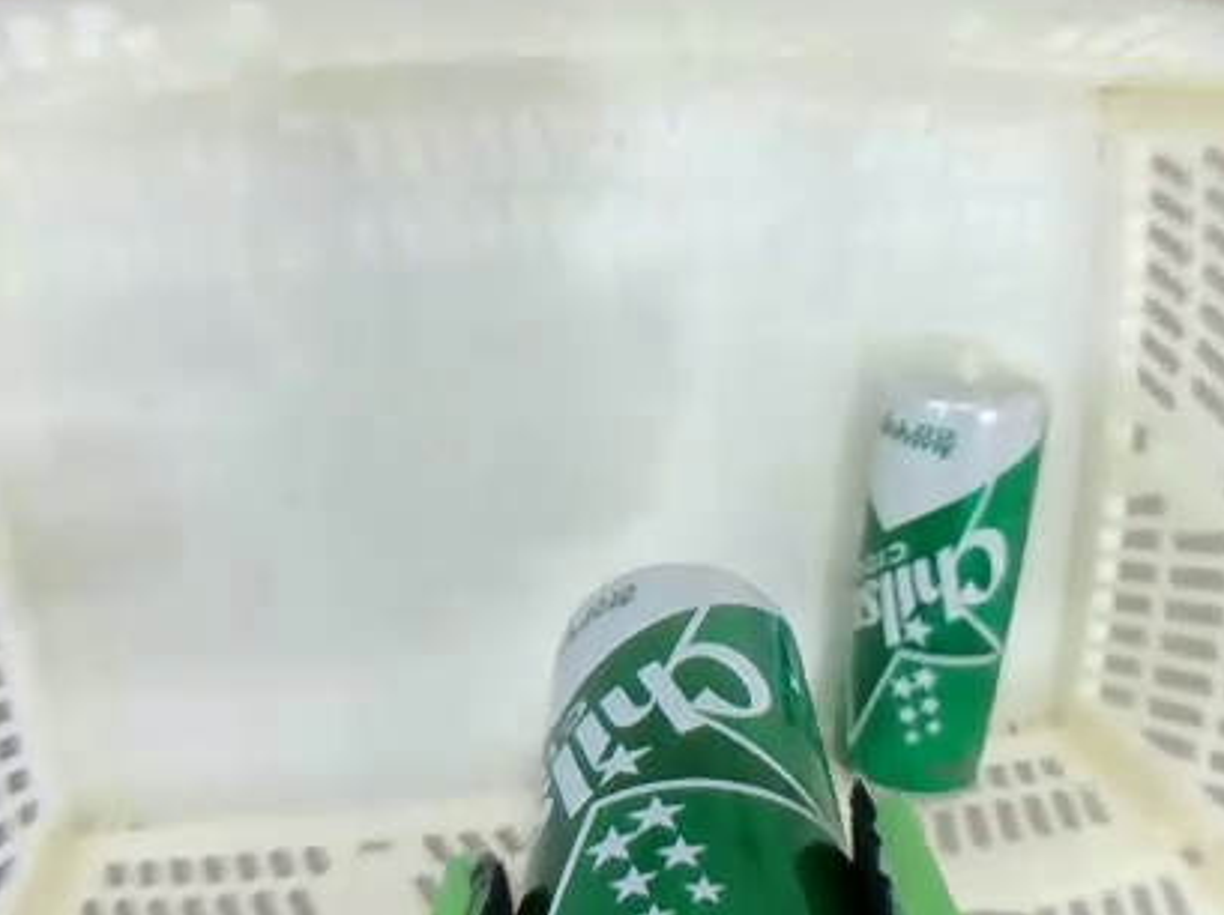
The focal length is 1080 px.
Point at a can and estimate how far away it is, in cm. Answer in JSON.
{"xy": [956, 453], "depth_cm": 30.1}
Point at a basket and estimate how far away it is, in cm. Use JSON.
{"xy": [225, 273], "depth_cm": 28.7}
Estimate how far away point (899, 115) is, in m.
0.302
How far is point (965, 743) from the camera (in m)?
0.341
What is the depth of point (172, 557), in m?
0.316
